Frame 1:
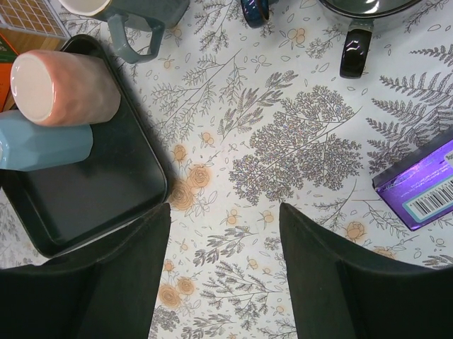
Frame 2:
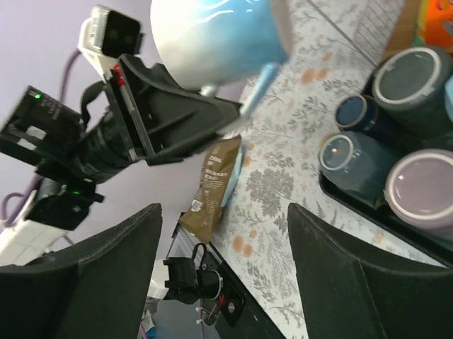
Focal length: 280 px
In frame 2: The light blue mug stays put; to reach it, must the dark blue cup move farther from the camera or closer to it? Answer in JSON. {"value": "closer"}
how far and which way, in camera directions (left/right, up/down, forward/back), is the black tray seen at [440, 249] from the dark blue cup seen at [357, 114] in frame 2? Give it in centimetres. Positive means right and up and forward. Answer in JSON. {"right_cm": 7.2, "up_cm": -16.9, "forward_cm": -5.4}
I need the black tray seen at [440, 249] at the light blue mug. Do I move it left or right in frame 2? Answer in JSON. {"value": "left"}
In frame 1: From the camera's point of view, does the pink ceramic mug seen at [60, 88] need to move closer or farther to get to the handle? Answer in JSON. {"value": "closer"}
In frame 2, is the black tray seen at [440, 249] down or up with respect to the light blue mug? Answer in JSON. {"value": "down"}
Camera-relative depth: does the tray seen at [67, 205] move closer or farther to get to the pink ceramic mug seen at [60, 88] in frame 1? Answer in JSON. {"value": "closer"}
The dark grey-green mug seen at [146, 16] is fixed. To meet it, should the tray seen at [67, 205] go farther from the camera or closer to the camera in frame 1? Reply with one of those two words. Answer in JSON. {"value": "closer"}
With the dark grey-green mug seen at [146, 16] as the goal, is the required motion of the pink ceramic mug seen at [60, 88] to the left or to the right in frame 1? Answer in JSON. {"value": "right"}
